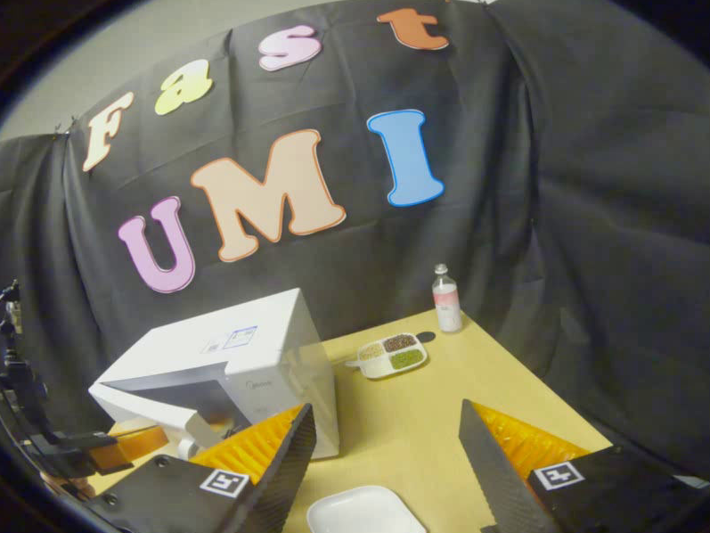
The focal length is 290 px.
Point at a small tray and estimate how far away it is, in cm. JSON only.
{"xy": [392, 354], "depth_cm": 65.5}
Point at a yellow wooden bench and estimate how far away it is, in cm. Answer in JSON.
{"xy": [426, 425], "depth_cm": 43.0}
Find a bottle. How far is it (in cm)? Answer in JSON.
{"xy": [446, 299], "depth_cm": 66.1}
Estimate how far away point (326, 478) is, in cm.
35.5
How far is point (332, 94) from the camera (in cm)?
58.6
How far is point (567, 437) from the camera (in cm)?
30.2
